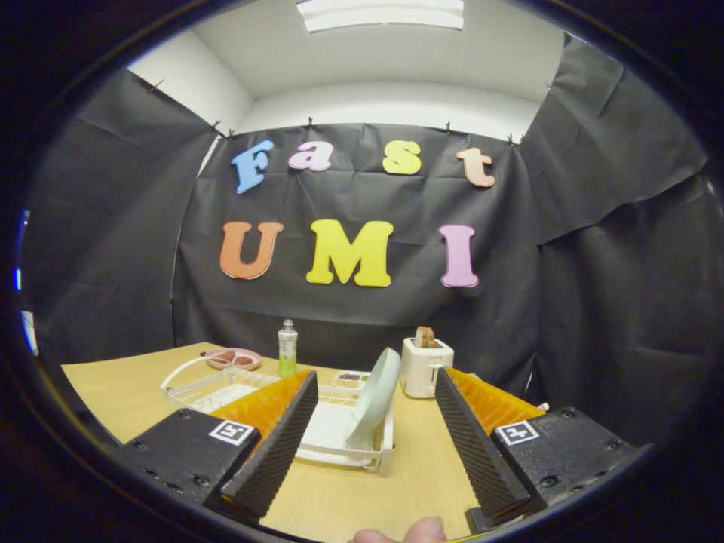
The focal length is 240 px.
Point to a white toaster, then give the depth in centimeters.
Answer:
(426, 367), 56.4 centimeters

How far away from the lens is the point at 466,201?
992 millimetres

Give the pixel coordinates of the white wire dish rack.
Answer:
(337, 437)

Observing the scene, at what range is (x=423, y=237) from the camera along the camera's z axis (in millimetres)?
976

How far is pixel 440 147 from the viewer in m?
1.057

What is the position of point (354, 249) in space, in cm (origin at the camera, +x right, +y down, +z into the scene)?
(-3.3, -10.3, 98.1)

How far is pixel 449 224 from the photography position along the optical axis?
3.208ft

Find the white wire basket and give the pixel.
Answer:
[211,385]

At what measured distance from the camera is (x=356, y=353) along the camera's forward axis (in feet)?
2.975

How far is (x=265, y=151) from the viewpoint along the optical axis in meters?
1.079

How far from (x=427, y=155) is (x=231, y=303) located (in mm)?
1221

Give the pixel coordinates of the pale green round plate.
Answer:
(373,407)

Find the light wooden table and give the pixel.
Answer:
(118, 400)

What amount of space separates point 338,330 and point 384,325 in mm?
182

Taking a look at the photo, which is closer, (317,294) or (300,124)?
(317,294)

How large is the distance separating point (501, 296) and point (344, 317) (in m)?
0.665

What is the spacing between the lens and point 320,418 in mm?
402

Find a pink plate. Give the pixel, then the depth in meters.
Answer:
(238, 354), 0.783 meters

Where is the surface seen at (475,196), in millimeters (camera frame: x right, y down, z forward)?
(521, -407, 994)

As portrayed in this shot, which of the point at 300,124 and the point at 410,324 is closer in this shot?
the point at 410,324

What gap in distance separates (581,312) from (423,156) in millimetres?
1051

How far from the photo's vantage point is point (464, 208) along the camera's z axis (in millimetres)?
987
